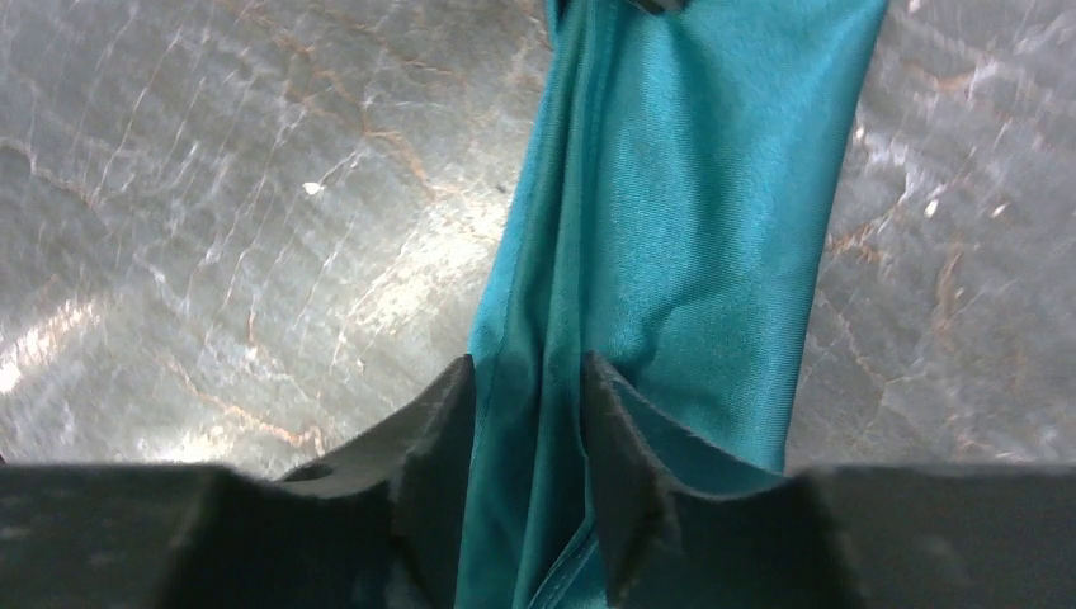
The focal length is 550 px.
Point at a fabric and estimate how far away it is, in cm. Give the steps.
Pixel: (655, 267)
Opposite edges: (495, 264), (803, 333)
Size in pixels = √((803 - 495)² + (333 - 264)²) = 316 px
True size ≈ 8.5 cm
Depth = focal length · true size / size in pixels = 550 · 8.5 / 316 = 14.8 cm
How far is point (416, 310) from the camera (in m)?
0.17
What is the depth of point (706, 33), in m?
0.15
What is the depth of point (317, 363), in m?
0.18
